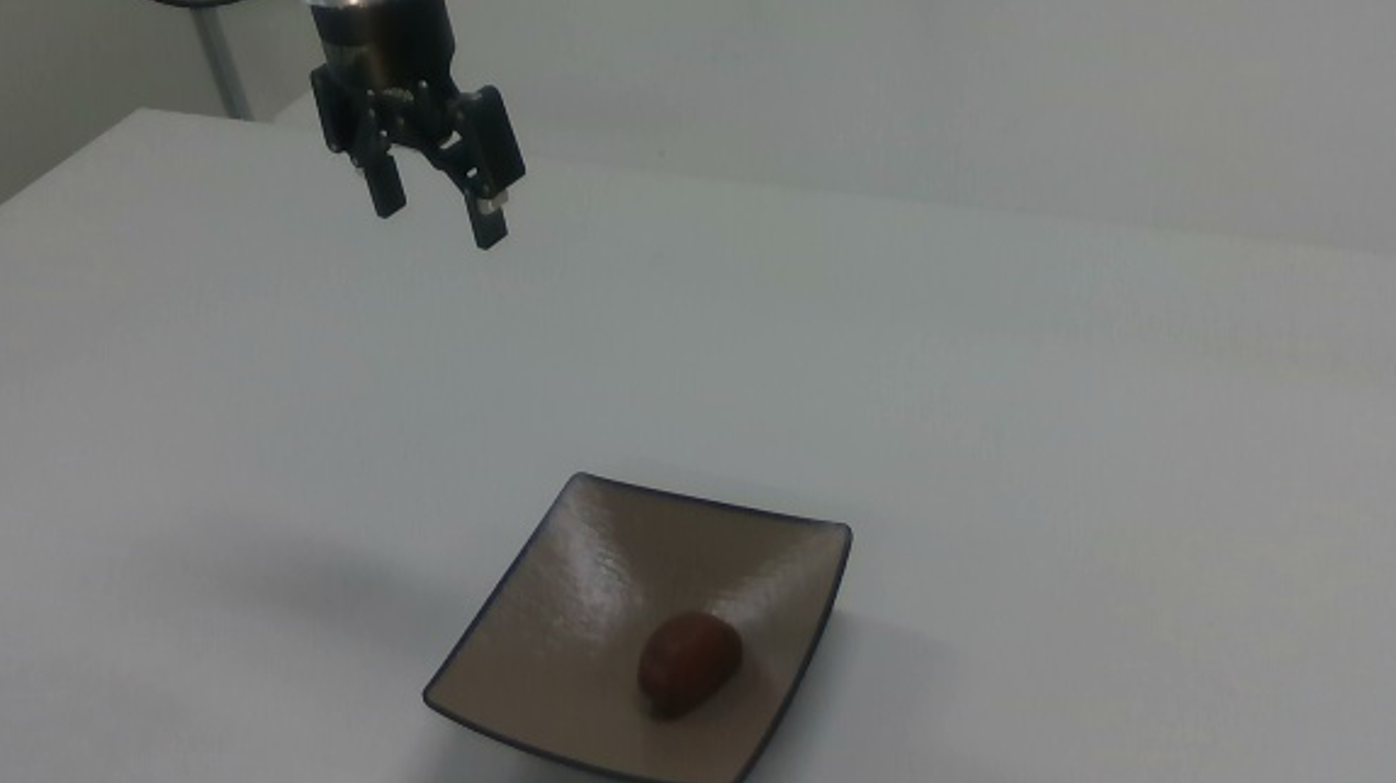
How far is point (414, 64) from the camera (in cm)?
83.2
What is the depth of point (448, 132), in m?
0.874
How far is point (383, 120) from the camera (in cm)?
88.6
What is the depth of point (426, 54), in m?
0.835
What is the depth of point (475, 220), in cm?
88.0
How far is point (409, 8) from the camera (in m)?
0.818
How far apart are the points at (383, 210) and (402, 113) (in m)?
0.106
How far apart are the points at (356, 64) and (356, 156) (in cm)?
10.8
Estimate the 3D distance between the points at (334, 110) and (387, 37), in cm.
11.3
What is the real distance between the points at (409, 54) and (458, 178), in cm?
8.1
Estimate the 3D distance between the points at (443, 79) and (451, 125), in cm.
3.4
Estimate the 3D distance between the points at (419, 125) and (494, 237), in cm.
8.1
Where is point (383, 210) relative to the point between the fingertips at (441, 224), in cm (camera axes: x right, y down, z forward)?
-4.0, -1.0, 1.8
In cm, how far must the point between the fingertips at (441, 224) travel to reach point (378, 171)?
5.4
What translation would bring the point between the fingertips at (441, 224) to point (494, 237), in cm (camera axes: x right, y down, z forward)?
3.7, 0.8, -4.3
